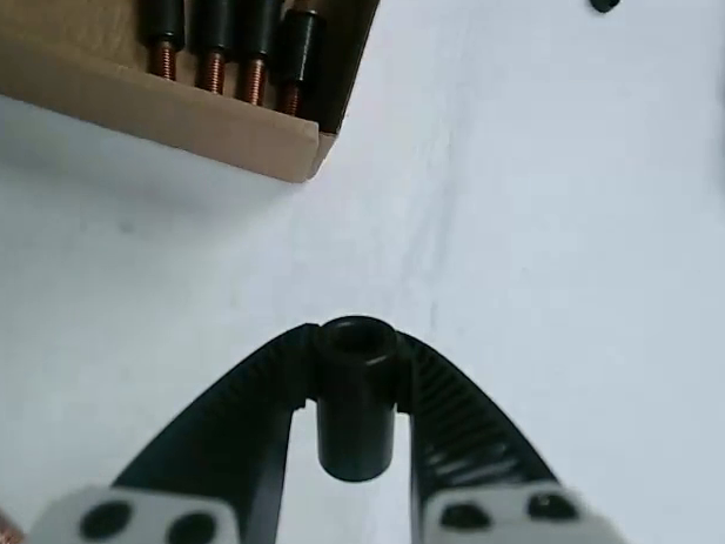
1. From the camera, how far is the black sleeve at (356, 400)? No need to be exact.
12 cm
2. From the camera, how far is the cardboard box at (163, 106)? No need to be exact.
22 cm
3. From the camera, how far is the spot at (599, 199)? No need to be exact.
29 cm
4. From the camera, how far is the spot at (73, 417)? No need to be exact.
22 cm
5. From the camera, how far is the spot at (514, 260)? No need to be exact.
27 cm
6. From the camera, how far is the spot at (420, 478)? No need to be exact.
9 cm
